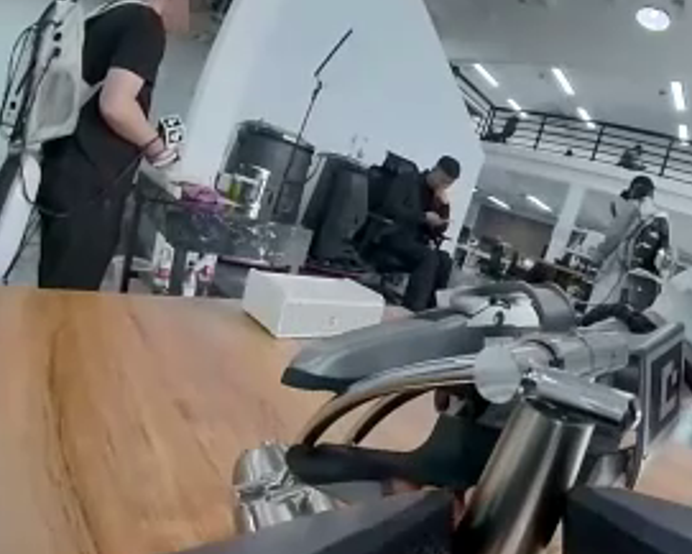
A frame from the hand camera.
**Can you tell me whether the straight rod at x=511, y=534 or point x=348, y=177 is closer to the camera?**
straight rod at x=511, y=534

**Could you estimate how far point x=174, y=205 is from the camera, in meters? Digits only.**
1.414

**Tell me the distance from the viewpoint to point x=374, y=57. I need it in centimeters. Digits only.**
389.6

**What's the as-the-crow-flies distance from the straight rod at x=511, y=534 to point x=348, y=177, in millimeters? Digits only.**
3735

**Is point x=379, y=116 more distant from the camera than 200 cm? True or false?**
true

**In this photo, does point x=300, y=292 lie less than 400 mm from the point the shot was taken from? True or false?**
false

